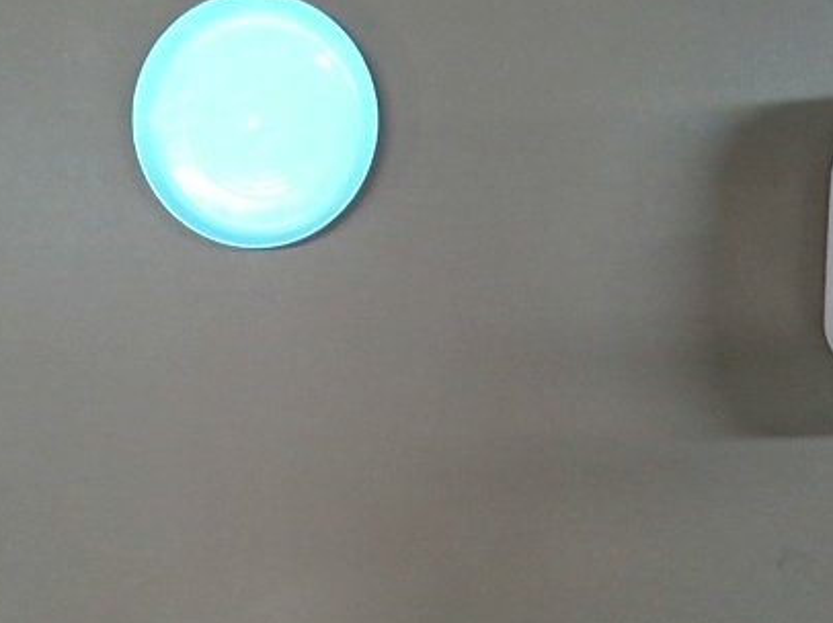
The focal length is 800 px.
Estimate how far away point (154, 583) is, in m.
0.681
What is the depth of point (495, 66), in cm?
59.4
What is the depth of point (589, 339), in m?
0.627
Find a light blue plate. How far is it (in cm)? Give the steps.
Position in the image: (253, 99)
Endpoints: (134, 119), (378, 119)
Span in pixels = 378 - 134 = 244 px
True span ~ 18.4 cm
Distance = focal length * true span / span in pixels = 800 * 18.4 / 244 = 60.3 cm
